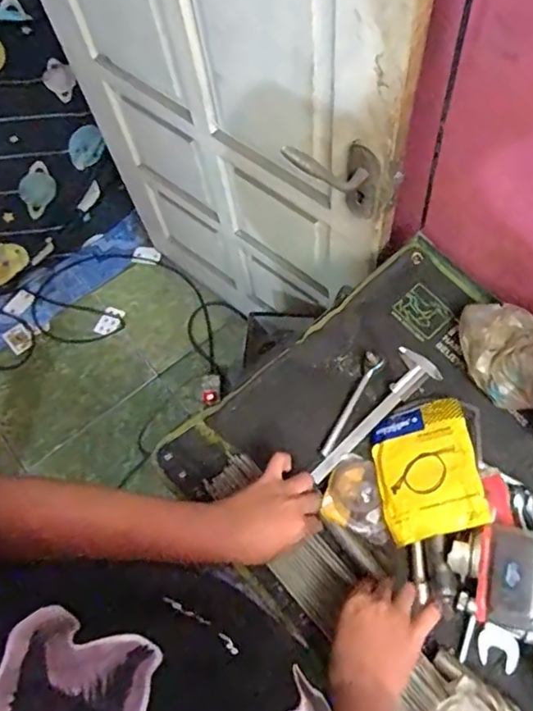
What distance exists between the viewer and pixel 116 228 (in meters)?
1.803

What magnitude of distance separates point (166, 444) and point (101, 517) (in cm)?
25.4

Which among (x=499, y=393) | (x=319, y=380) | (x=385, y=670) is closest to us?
(x=385, y=670)

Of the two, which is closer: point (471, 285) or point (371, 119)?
point (371, 119)

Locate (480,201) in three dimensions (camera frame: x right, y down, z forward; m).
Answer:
(0.304, -0.220, 0.755)

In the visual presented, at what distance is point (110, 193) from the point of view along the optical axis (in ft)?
5.700

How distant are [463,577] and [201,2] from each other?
0.816m

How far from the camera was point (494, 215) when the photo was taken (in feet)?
2.483

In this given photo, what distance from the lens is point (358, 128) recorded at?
70.7cm

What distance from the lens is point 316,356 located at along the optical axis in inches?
32.78

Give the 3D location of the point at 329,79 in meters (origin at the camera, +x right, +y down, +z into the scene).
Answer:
(0.081, -0.355, 0.684)

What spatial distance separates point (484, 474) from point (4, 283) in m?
1.490

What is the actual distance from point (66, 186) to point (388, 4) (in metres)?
1.367

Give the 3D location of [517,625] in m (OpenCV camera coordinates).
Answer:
(0.281, 0.292, 0.650)

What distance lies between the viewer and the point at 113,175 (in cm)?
170.4

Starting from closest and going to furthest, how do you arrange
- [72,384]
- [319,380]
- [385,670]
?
[385,670], [319,380], [72,384]

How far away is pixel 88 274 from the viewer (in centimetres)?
182.5

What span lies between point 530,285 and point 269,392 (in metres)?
0.407

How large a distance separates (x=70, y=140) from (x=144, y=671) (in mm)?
1570

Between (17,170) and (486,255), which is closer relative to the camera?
(486,255)

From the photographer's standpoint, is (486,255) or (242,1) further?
(486,255)

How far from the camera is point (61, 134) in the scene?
5.328 feet

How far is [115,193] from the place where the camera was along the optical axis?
1.739 meters
